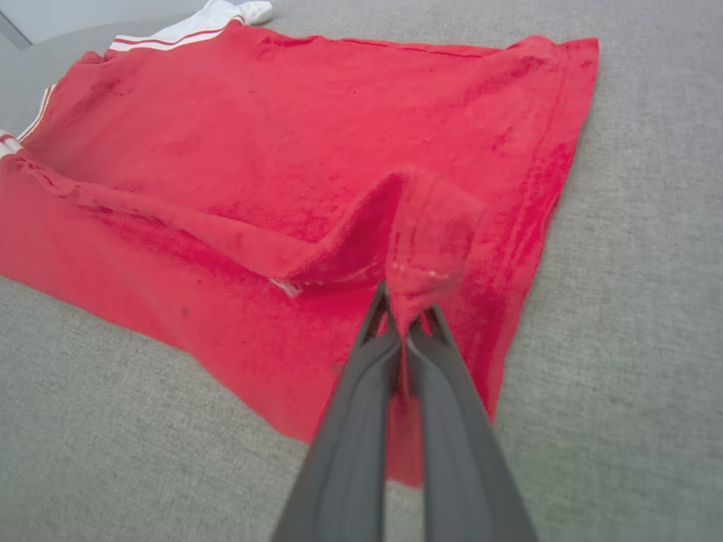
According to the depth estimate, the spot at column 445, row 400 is 6.5 cm from the camera.
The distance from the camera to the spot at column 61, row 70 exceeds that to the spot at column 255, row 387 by 25.0 cm.
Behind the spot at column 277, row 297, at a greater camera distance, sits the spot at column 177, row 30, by 18.9 cm.
